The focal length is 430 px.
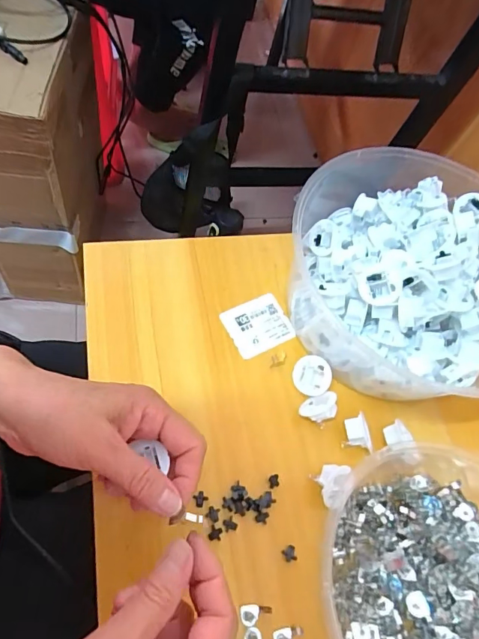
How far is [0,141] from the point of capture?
0.508m

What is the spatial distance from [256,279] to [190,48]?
1.938 ft

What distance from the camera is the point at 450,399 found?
16.24 inches

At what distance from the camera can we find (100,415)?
24.3 cm

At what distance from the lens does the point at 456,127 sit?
745 mm

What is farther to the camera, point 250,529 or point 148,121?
point 148,121

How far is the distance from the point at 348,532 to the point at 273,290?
0.683 ft

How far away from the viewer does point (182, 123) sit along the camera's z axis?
3.489 feet

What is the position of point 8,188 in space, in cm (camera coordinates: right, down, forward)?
(-33.4, -19.1, 58.8)

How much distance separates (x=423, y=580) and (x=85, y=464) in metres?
0.254

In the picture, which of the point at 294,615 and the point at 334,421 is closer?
the point at 294,615

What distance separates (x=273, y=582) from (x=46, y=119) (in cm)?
52.1

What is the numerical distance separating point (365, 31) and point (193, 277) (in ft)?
3.578

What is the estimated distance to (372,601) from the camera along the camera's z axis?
319 millimetres

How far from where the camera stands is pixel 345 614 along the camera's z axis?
0.314 m

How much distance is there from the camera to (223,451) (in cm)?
34.2

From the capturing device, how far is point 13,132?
49.6 cm

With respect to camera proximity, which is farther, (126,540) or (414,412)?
(414,412)

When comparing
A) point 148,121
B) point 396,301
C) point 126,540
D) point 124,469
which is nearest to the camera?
point 124,469

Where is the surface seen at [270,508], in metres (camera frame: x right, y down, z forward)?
(0.022, 0.140, 0.336)

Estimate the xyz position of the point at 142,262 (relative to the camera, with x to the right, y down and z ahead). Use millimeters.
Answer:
(-94, -56, 403)

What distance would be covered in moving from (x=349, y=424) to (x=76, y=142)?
0.584 meters

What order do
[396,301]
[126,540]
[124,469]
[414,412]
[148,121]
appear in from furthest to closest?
[148,121] > [414,412] > [396,301] > [126,540] > [124,469]
